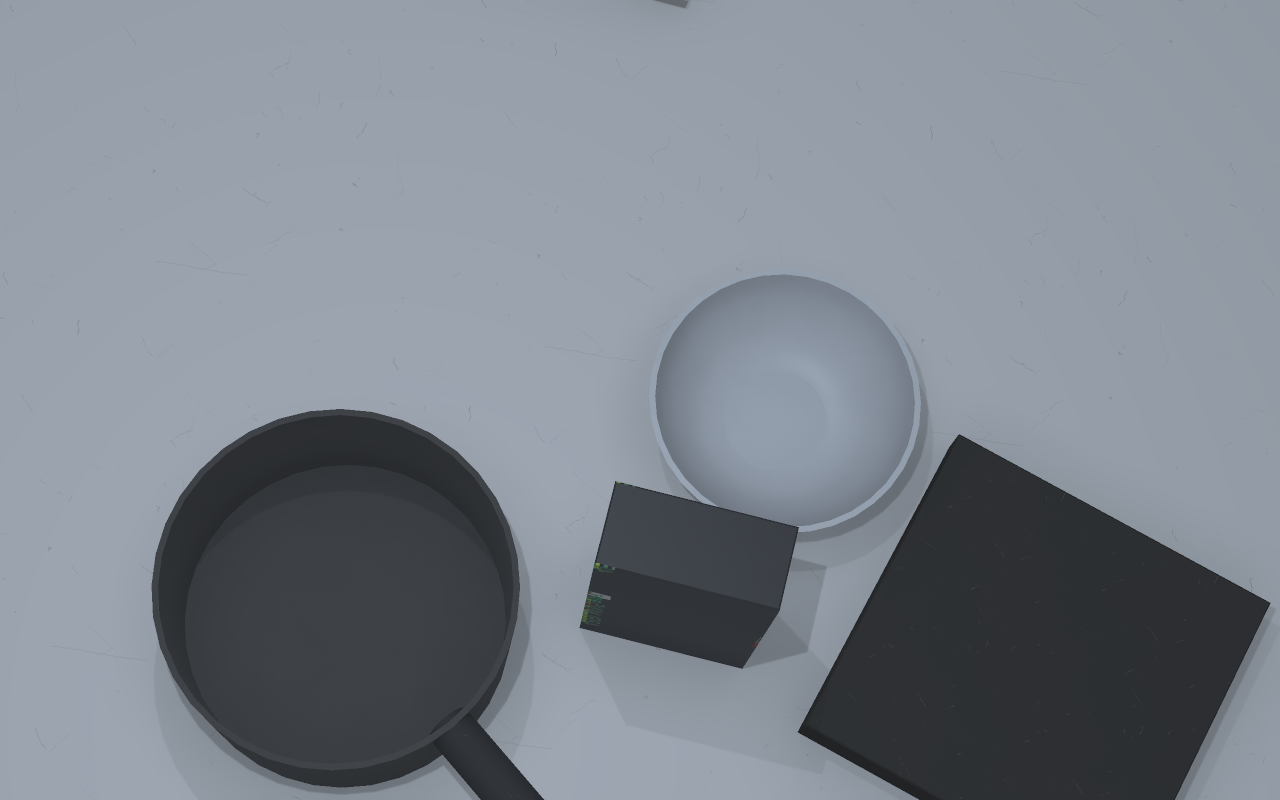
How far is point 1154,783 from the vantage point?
1.270 metres

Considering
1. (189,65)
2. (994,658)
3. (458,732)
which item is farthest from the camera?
(189,65)

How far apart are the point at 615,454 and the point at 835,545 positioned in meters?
0.121

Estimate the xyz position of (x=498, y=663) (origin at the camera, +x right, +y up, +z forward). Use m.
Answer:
(-0.065, -0.122, 1.201)

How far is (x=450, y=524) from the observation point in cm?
130.8

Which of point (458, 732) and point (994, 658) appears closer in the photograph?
point (458, 732)

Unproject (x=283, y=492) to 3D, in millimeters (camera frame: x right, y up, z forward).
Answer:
(-179, -47, 1307)

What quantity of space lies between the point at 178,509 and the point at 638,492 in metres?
0.222

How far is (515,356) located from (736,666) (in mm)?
195

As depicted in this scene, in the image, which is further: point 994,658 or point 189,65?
point 189,65

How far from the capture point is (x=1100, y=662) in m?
1.284

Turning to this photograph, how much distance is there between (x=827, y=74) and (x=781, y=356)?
16.1cm

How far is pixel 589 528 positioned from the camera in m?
1.316

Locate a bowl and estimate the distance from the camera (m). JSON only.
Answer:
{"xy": [785, 398], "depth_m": 1.336}

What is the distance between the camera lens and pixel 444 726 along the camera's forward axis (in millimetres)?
1192

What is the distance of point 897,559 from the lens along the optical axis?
4.235ft

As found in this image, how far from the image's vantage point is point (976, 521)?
1298 millimetres

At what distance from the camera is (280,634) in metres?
1.289
